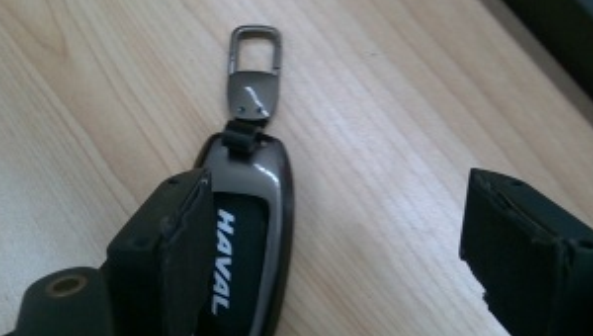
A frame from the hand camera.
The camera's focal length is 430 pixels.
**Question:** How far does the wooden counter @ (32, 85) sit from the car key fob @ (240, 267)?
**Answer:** about 0.12 m

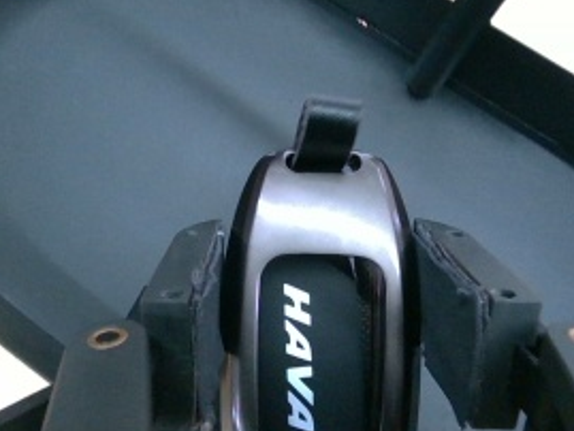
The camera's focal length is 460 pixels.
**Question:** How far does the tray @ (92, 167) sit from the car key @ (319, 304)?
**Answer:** about 0.11 m

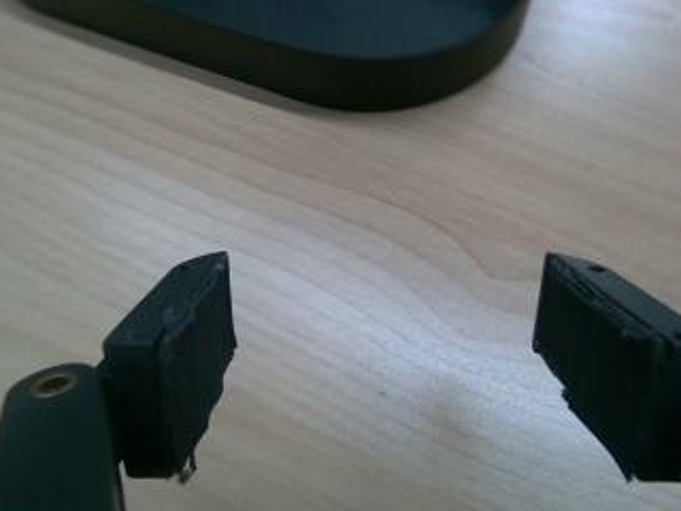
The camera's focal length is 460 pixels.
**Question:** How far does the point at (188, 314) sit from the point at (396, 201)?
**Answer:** about 0.12 m

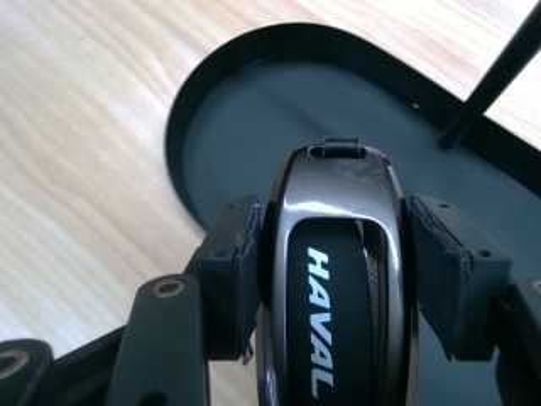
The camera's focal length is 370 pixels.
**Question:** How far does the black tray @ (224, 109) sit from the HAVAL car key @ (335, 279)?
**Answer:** about 0.20 m

